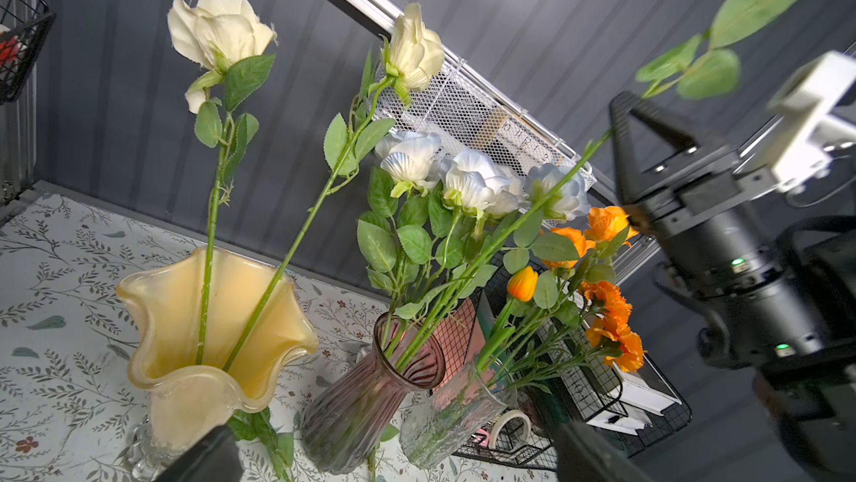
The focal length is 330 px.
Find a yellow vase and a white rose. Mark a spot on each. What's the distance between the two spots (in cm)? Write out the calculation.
Yellow vase: pixel (195, 399), depth ≈ 24.7 cm
White rose: pixel (416, 51), depth ≈ 32.7 cm
Difference in the image plane ≈ 33.3 cm
Depth difference = 32.7 − 24.7 = 8.0 cm
Distance = √(difference in the image plane² + depth difference²) = √(33.3² + 8.0²) = 34.2 cm
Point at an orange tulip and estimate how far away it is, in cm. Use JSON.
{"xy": [521, 288], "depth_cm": 44.4}
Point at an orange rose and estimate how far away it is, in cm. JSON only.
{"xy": [583, 245], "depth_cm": 45.3}
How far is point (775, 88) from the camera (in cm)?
61.4
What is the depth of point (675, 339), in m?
0.705
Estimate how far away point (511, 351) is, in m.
0.490
